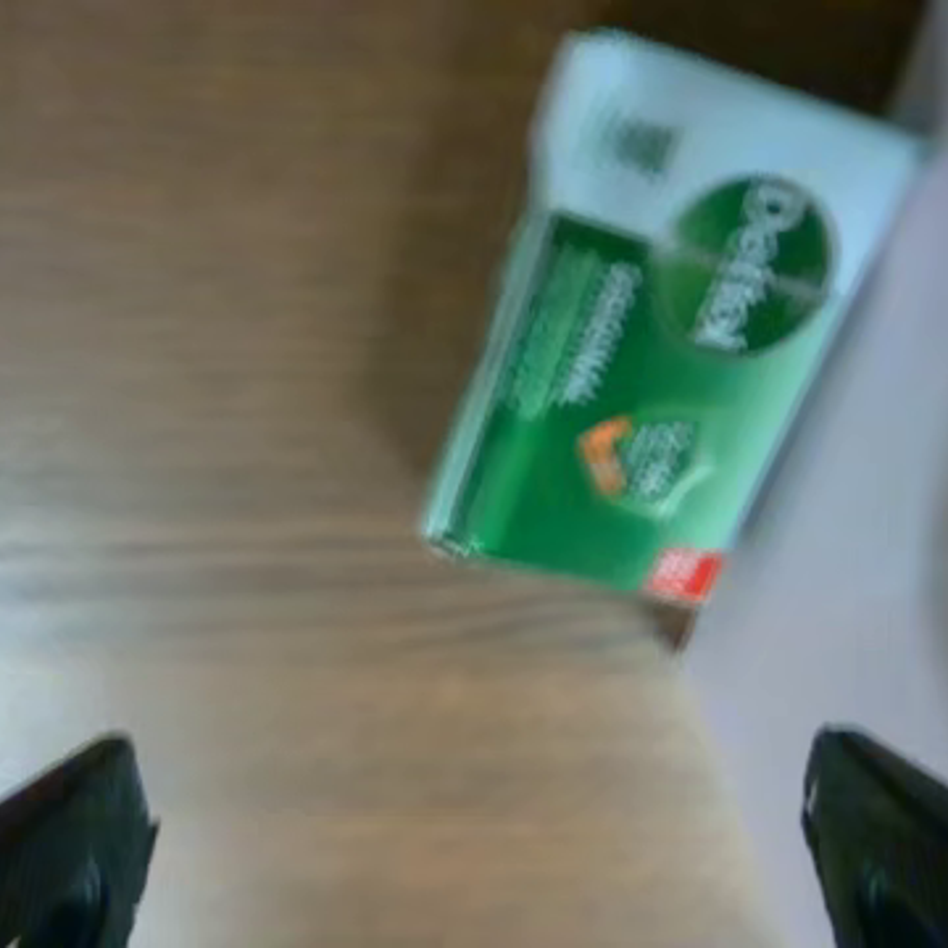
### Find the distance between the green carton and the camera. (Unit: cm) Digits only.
12.6

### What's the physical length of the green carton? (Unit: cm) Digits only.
8.3

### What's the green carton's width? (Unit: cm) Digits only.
5.3

